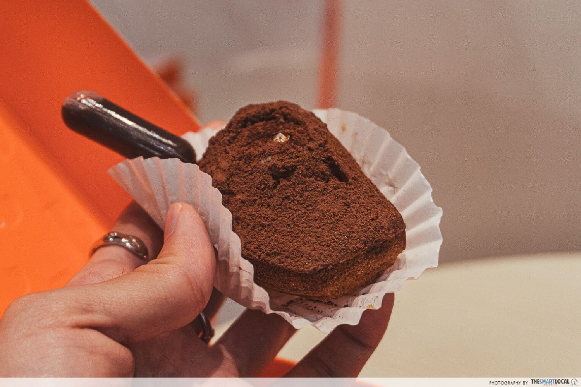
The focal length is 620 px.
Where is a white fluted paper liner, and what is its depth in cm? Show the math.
Location: (239, 271)
Edges: (114, 178), (439, 231)
Apparent size = sqrt((439 - 114)**2 + (231 - 178)**2) = 329 px
Actual size ~ 10.6 cm
Depth = focal length * actual size / apparent size = 620 * 10.6 / 329 = 20.0 cm
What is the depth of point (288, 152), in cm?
19.5
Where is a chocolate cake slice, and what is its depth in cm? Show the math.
Location: (301, 203)
Edges: (230, 120), (369, 282)
Apparent size = sqrt((369 - 230)**2 + (282 - 120)**2) = 213 px
Actual size ~ 6.5 cm
Depth = focal length * actual size / apparent size = 620 * 6.5 / 213 = 18.9 cm
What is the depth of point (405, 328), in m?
0.243
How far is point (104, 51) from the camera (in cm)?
27.1
